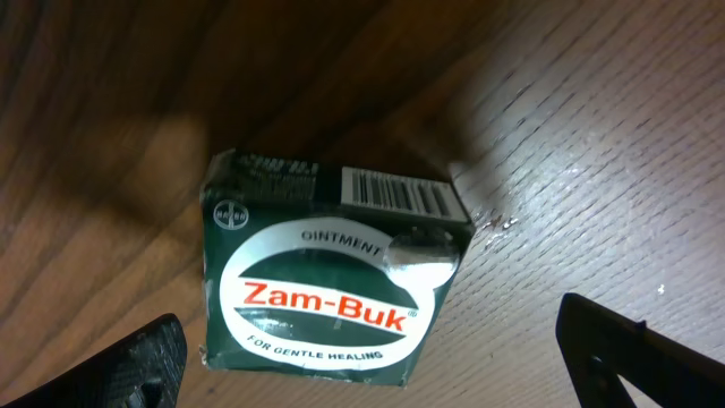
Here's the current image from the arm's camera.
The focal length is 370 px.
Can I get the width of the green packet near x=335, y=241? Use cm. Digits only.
5.9
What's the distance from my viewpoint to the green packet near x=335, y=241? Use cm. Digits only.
8.5
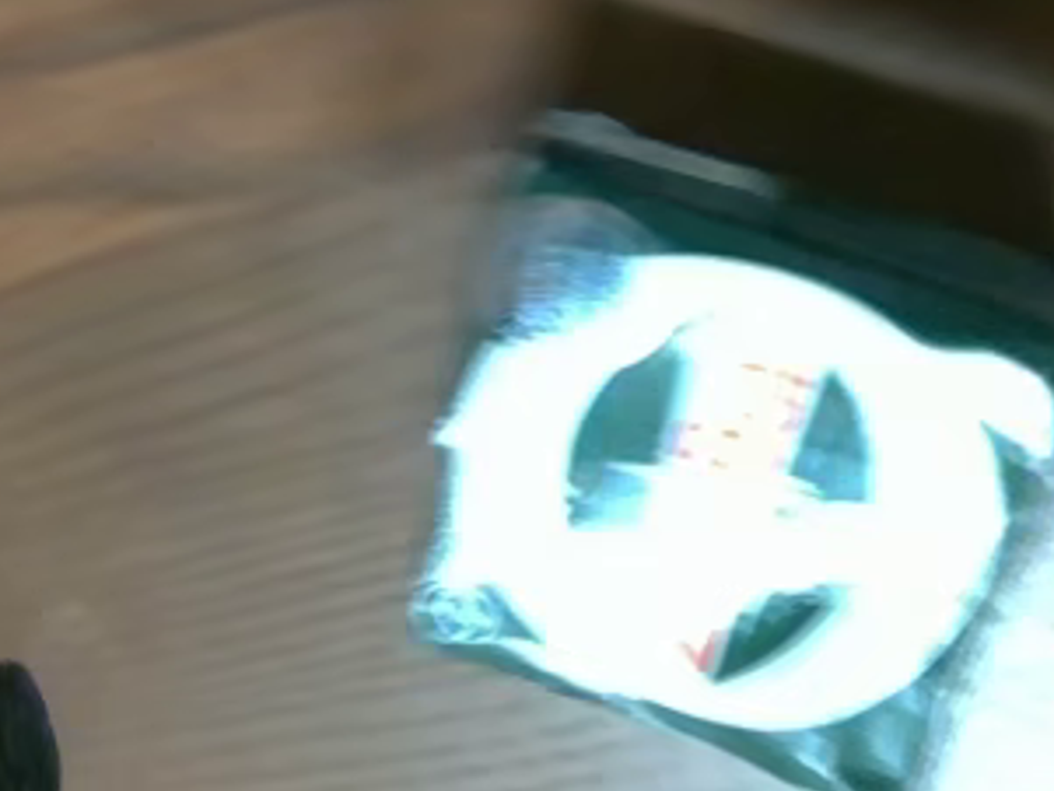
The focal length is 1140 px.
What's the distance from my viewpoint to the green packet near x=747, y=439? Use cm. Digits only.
12.0
